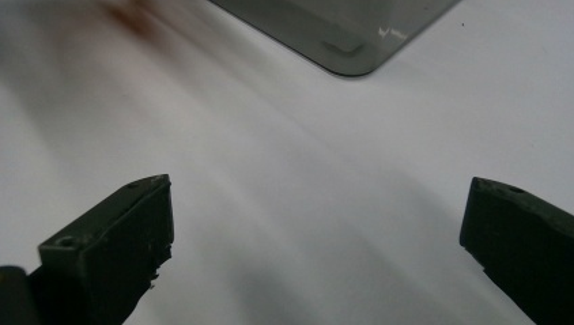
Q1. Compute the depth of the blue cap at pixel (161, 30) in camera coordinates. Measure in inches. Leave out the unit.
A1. no blue cap visible

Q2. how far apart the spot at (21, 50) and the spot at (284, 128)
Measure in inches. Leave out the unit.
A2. 7.6

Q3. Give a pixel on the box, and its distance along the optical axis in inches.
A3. (346, 36), 7.7 inches

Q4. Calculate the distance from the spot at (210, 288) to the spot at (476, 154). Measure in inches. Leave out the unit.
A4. 5.5

